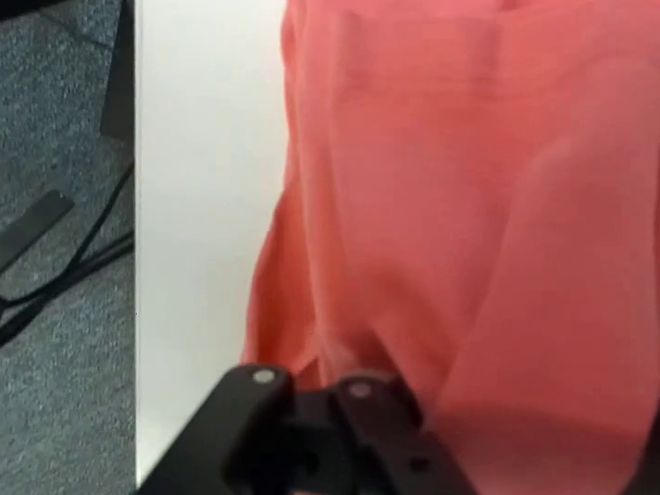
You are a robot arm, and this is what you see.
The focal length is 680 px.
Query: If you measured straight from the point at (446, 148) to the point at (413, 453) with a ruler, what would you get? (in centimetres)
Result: 7.6 cm
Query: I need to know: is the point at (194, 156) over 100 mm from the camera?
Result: Yes
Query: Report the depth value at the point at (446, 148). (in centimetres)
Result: 15.3 cm
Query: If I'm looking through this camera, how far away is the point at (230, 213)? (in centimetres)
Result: 30.2 cm
